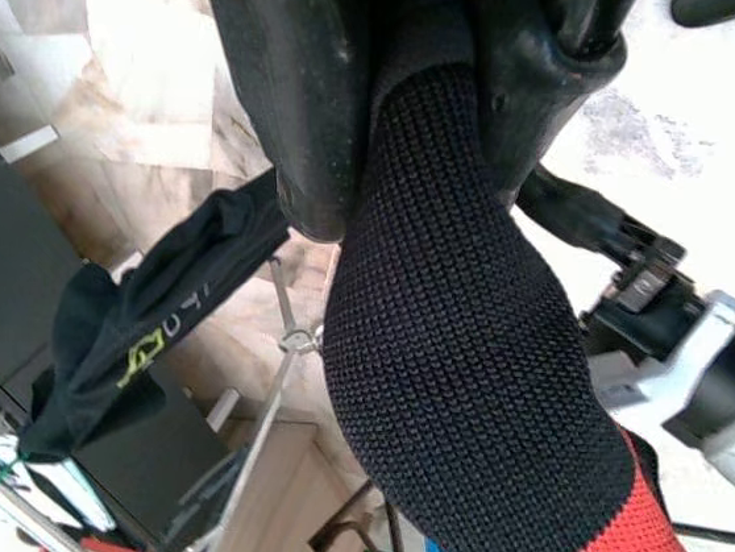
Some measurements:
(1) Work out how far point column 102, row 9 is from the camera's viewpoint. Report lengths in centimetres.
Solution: 92.7
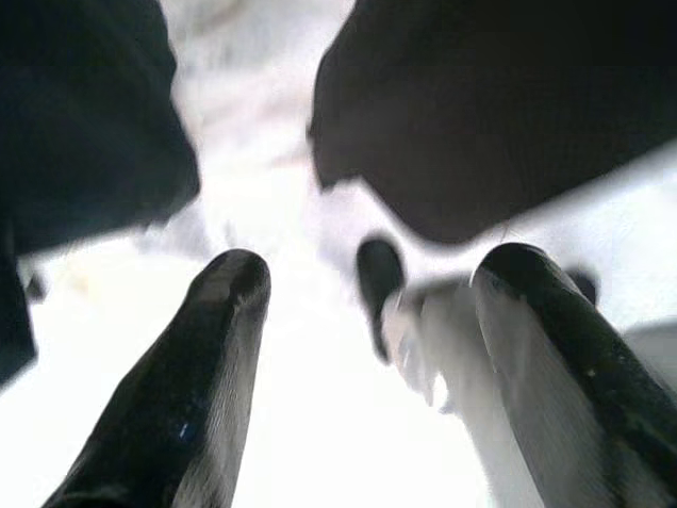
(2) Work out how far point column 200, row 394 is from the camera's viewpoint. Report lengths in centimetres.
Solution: 5.9
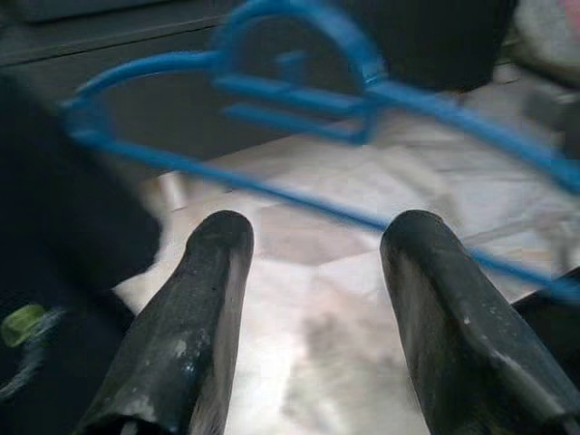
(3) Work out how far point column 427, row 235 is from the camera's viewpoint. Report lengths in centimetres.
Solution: 8.4
